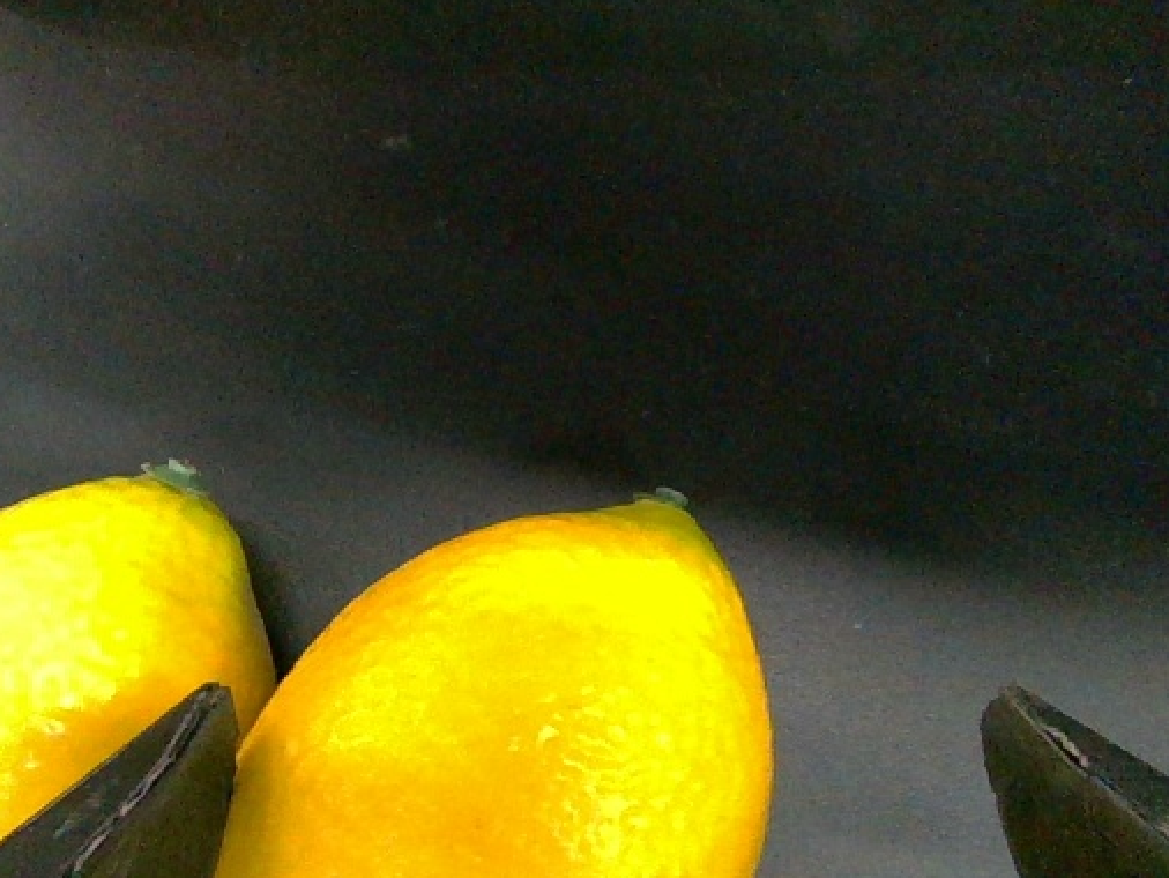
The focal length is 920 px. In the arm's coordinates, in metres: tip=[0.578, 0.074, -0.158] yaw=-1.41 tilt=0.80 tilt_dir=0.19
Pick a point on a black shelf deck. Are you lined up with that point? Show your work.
Black shelf deck: pixel (758, 253)
Spot straight below the gripper: (599, 721)
Offset right in the picture ≈ 0.028 m
Offset up in the picture ≈ 0.077 m
Picture right, in the arm's axes = (cos(yaw), sin(yaw)) = (cos(-1.41), sin(-1.41)) = (0.160, -0.987)
Picture up, in the arm's axes = (-sin(yaw), cos(yaw)) = (0.987, 0.160)
Move = offset right · picture right + offset up · picture up = 0.028 · (0.160, -0.987) + 0.077 · (0.987, 0.160) = (0.080, -0.015) m
Target = tip + move = (0.578, 0.074) + (0.080, -0.015) = (0.658, 0.059) m
Distance to move = √(0.080² + (-0.015)²) = 0.081 m
Lined up (within 0.02 m)? 0.081 ≥ 0.02, so no
